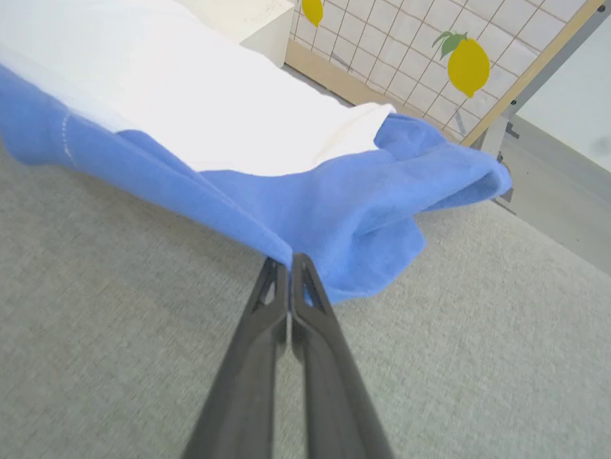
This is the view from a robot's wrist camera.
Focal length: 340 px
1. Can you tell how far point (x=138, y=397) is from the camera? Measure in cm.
13.2
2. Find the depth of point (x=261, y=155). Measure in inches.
7.7
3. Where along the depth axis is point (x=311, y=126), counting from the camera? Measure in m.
0.213
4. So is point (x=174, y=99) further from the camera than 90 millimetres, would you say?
Yep.
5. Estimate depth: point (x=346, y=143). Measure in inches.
8.0
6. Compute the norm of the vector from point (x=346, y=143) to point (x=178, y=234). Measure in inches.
4.4
